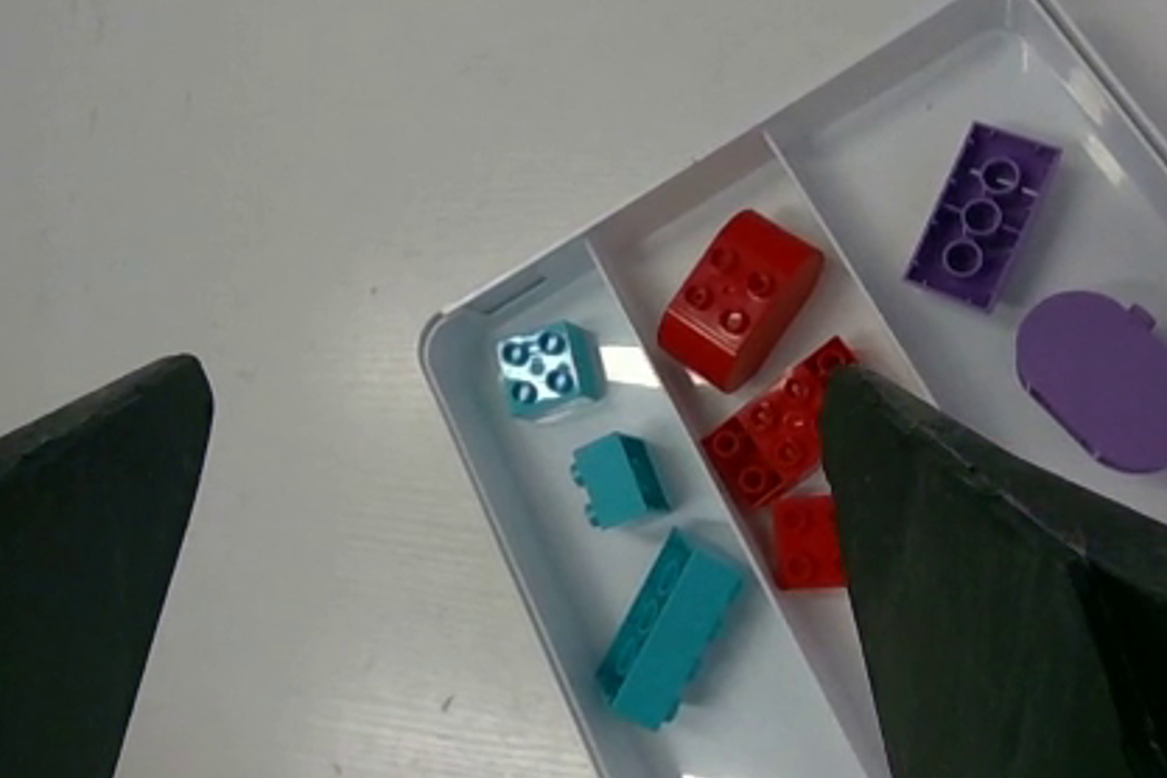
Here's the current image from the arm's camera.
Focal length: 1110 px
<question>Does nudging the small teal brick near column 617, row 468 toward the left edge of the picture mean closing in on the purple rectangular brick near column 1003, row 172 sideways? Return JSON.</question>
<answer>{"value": "no"}</answer>
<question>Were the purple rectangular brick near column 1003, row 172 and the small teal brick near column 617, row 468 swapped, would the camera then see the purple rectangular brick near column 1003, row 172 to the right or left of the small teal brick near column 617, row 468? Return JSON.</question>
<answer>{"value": "left"}</answer>
